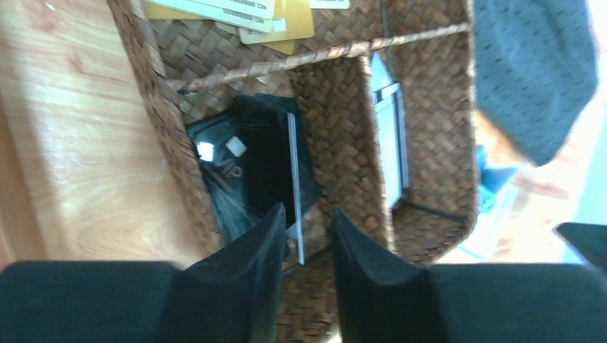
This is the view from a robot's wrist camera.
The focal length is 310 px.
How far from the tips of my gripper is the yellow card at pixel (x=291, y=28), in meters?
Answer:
about 0.132 meters
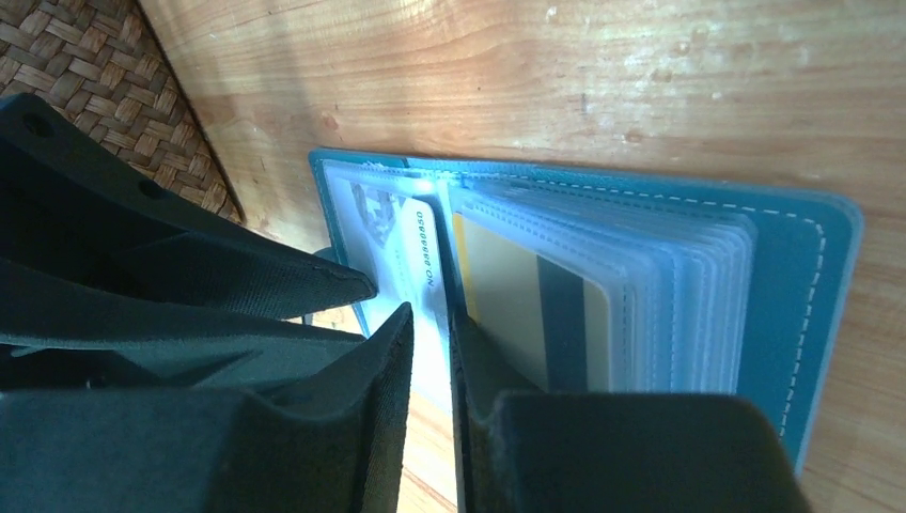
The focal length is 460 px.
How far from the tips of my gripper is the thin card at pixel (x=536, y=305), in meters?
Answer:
about 0.058 meters
